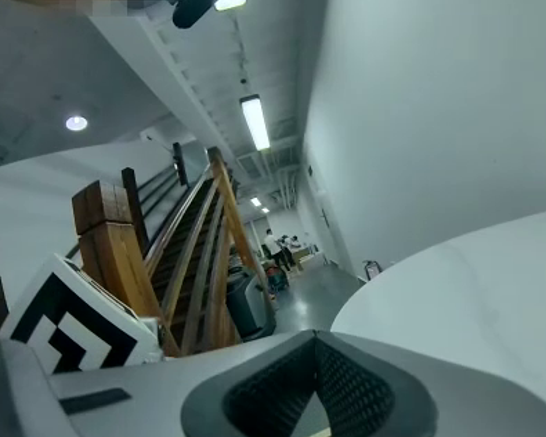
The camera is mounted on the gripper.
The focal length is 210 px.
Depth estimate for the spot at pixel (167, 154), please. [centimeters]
497.7
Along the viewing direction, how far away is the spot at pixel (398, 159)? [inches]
35.8
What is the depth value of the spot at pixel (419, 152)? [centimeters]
73.6
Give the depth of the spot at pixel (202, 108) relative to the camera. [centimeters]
219.5
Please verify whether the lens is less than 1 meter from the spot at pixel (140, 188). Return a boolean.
False
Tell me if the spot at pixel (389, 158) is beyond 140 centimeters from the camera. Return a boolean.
False
